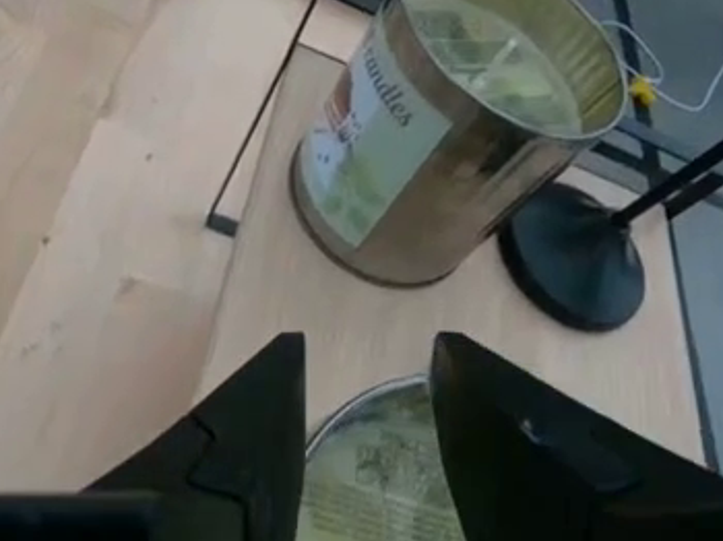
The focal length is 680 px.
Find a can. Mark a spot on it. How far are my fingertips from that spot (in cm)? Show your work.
Where the fingertips would meet: at (364, 359), depth ~ 10.9 cm
Can: at (474, 104), depth ~ 17.5 cm
Ahead = object depth - fingertip depth = 17.5 - 10.9 = 6.6 cm
Right of the fingertips ~ 3.5 cm
Down from the fingertips ~ -5.5 cm
Straight-line distance = sqrt(ahead**2 + right**2 + down**2) = sqrt(6.6**2 + 3.5**2 + (-5.5)**2) = 9.3 cm
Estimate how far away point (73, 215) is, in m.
0.38
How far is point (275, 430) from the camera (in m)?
0.07
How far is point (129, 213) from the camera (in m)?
0.39
